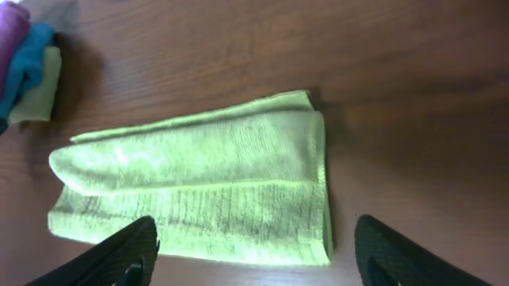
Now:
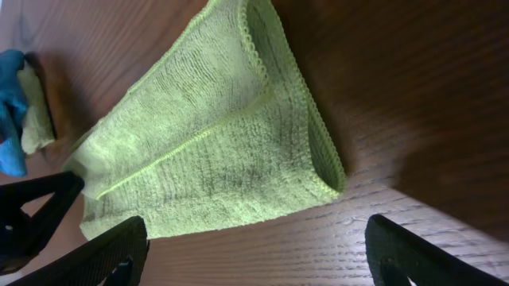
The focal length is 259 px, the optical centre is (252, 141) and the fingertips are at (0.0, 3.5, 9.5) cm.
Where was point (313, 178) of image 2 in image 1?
[320, 246]
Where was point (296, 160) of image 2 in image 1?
[311, 231]
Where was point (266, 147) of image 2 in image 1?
[286, 212]
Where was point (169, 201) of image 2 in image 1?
[175, 223]
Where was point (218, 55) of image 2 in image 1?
[280, 137]
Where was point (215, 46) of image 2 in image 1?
[282, 132]
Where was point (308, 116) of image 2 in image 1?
[323, 203]
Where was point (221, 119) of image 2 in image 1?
[265, 180]
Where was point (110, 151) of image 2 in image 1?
[129, 160]
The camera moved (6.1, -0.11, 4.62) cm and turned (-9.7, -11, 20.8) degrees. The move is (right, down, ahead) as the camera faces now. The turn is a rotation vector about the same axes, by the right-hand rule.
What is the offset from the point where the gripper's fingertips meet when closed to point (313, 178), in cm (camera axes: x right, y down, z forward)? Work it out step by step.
Same point in image 1: (320, 246)
Lens distortion: small
Corrected for the turn = (320, 246) rotated by (9.7, 11, -20.8) degrees = (399, 164)
Disparity in x = 399 - 313 = 86 px
Pixels from centre = 399 - 252 = 147 px
Depth = (focal length · move right - pixels from centre · move ahead) / disparity = (259 · 6.1 - 147 · 4.62) / 86 = (1579.9 - 679.14) / 86 = 900.76 / 86 = 10.5 cm
Right of the camera = (x - centre x) · depth / focal length = (313 - 252) · 10.5 / 259 = 2.5 cm
Down from the camera = (y - centre y) · depth / focal length = (178 - 141) · 10.5 / 259 = 1.5 cm
From the fingertips = (right, down, depth) - fingertips = (2.5, 1.5, 10.5) - (0.0, 3.5, 9.5) = (2.5, -2.0, 1.0) cm
Between the fingers? no
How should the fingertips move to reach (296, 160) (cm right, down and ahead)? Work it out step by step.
Same point in image 1: (311, 231)
Lens distortion: small
Corrected for the turn = (311, 231) rotated by (9.7, 11, -20.8) degrees = (384, 153)
Disparity in x = 384 - 296 = 88 px
Pixels from centre = 384 - 252 = 132 px
Depth = (focal length · move right - pixels from centre · move ahead) / disparity = (259 · 6.1 - 132 · 4.62) / 88 = (1579.9 - 609.84) / 88 = 970.06 / 88 = 11.0 cm
Right of the camera = (x - centre x) · depth / focal length = (296 - 252) · 11.0 / 259 = 1.9 cm
Down from the camera = (y - centre y) · depth / focal length = (160 - 141) · 11.0 / 259 = 0.8 cm
From the fingertips = (right, down, depth) - fingertips = (1.9, 0.8, 11.0) - (0.0, 3.5, 9.5) = (1.9, -2.7, 1.5) cm
Between the fingers? no
